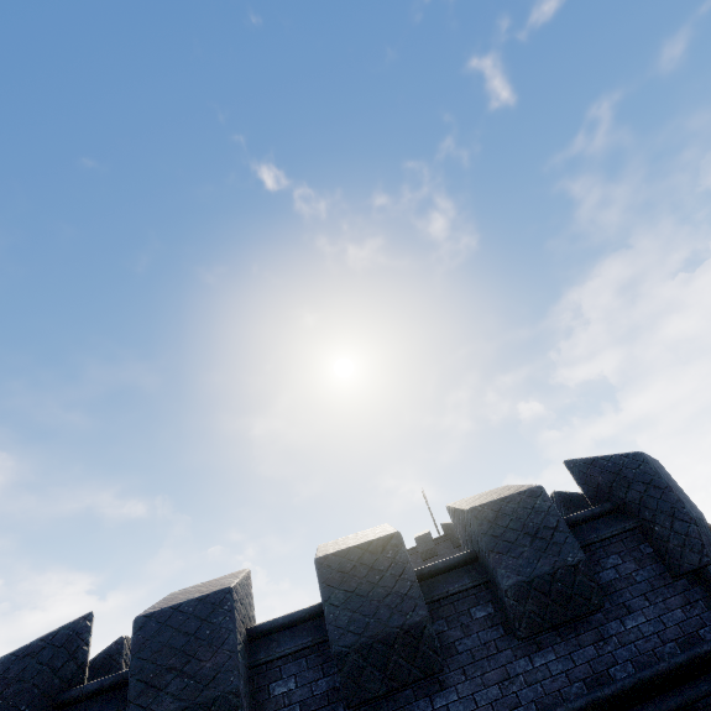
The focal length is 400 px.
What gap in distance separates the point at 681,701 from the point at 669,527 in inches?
88.3

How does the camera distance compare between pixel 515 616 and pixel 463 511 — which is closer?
pixel 515 616

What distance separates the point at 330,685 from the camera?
17.0 feet

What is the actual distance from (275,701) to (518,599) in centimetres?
358

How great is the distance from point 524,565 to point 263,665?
3.96 m

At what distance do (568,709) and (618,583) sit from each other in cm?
192

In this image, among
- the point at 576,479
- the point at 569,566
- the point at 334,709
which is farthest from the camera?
the point at 576,479

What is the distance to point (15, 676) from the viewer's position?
5.28m

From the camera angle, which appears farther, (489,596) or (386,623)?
(489,596)

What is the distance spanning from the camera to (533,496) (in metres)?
6.21

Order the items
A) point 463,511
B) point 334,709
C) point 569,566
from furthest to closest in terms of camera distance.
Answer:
point 463,511 → point 569,566 → point 334,709

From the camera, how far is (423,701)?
16.4ft

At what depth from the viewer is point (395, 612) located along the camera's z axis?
526 cm

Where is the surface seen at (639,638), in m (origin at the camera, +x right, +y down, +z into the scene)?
(4.05, 4.08, 5.28)

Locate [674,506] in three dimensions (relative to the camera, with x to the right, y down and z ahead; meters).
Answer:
(5.09, 2.47, 5.99)

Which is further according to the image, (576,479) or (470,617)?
(576,479)

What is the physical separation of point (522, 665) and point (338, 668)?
2.55 metres

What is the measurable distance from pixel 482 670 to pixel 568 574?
5.88 ft

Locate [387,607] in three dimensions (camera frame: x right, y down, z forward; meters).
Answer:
(0.46, 3.55, 5.31)

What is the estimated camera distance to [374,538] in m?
5.96

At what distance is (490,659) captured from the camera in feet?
17.2

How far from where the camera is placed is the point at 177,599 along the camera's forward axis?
5873 mm

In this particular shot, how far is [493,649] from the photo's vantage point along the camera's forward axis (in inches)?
209
